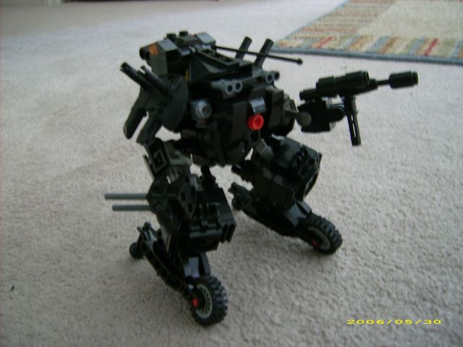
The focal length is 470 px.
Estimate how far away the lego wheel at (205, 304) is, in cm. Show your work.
Opposite edges: (208, 275), (208, 326)
Physical span: about 3.3 cm
Apparent span = 326 - 275 = 51 px
Distance from the camera = focal length * physical span / apparent span = 470 * 3.3 / 51 = 30.4 cm
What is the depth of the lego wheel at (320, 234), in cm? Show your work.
Opposite edges: (303, 219), (338, 248)
Physical span: about 3.3 cm
Apparent span = sqrt((338 - 303)^2 + (248 - 219)^2) = 45 px
Distance from the camera = focal length * physical span / apparent span = 470 * 3.3 / 45 = 34.5 cm
